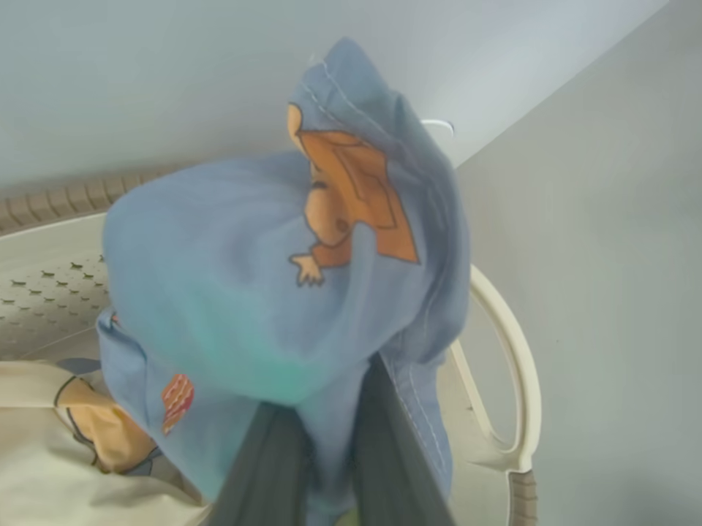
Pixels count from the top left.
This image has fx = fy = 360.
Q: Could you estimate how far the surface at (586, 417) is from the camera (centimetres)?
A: 35.7 centimetres.
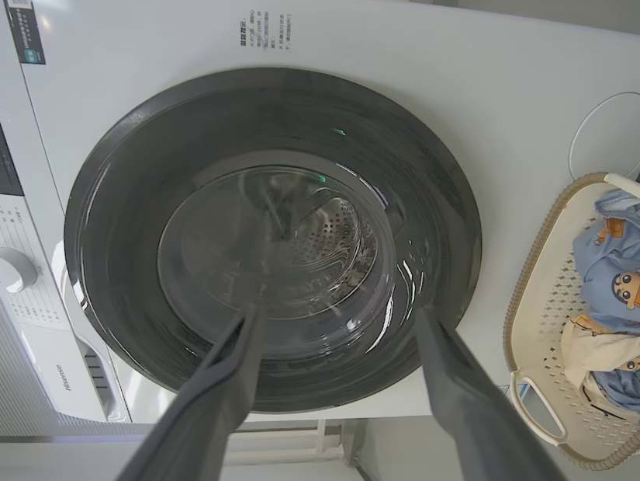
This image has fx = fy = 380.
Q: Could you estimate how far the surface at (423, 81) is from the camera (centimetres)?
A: 36.8 centimetres.
